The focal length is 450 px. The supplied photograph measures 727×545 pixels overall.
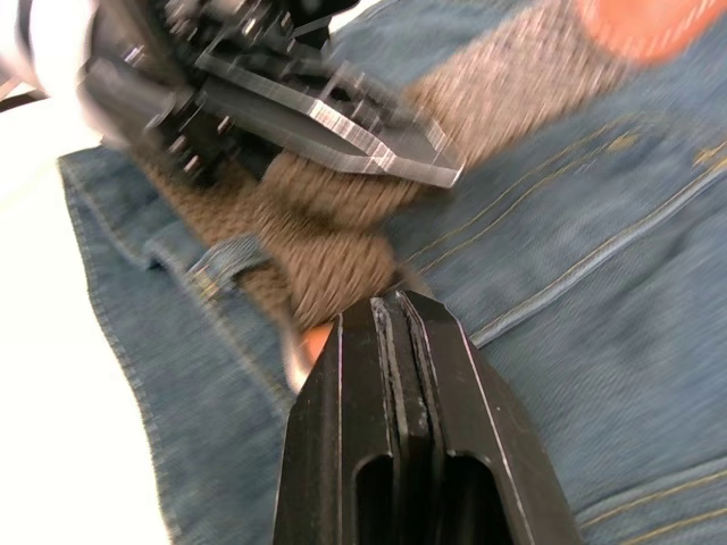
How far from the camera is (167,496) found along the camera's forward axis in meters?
0.124

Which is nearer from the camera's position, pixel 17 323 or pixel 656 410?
pixel 656 410

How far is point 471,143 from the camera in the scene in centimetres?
12.4

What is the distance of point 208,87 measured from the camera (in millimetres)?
117

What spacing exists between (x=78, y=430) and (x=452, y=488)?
14.1 cm

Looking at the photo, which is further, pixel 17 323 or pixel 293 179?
pixel 17 323

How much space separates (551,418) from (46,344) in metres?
0.187

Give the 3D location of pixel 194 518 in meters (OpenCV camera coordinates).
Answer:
(-0.045, 0.066, 0.117)

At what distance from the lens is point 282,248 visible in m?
0.110

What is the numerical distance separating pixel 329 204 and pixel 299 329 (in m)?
0.030

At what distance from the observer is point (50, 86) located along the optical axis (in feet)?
0.448

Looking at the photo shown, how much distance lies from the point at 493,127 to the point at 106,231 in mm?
176

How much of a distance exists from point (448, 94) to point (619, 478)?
10.3cm

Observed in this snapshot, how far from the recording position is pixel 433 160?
4.23 inches

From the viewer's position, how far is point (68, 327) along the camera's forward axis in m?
0.179

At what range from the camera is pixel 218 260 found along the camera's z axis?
0.155m

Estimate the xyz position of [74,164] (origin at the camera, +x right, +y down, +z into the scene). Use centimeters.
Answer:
(-16.3, -5.9, 24.7)

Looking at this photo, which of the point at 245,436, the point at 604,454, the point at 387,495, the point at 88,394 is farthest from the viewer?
the point at 88,394

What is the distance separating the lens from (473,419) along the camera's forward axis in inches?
2.34

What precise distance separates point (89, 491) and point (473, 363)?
13.0 centimetres

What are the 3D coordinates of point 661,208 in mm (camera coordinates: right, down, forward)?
(87, -17, 129)

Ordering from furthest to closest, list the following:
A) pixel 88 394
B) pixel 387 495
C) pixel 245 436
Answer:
pixel 88 394 > pixel 245 436 > pixel 387 495

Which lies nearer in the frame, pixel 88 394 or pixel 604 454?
pixel 604 454
